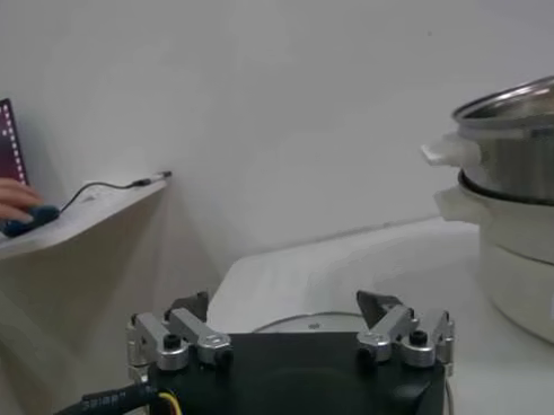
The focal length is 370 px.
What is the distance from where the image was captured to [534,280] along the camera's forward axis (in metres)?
0.323

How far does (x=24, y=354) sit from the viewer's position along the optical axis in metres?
0.978

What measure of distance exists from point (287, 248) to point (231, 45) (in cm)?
41.2

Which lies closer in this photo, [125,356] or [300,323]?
[300,323]

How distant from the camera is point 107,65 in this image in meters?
0.734

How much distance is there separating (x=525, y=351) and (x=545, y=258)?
0.341ft

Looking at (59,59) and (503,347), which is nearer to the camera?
(503,347)

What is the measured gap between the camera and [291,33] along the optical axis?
66.7cm

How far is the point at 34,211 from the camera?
21.88 inches

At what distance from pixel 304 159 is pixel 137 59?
38.4cm

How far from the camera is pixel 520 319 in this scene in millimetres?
353

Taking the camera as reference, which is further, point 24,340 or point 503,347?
point 24,340

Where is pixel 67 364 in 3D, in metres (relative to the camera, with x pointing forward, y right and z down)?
(0.964, -0.564, 0.422)

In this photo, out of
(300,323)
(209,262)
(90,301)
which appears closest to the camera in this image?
(300,323)

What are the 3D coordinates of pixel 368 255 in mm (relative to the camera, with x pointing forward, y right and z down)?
(643, 157, 83)

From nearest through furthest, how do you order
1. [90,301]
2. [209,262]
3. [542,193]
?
[542,193], [209,262], [90,301]

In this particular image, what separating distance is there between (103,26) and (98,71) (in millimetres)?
86

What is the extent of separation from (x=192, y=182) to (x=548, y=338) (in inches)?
24.90

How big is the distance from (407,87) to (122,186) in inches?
22.53

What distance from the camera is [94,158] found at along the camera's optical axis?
79.5cm

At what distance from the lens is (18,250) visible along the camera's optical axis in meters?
0.481

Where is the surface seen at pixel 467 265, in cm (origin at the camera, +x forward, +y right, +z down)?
(52.4, 26.6, 8.1)

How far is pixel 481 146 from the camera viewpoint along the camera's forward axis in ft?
1.092
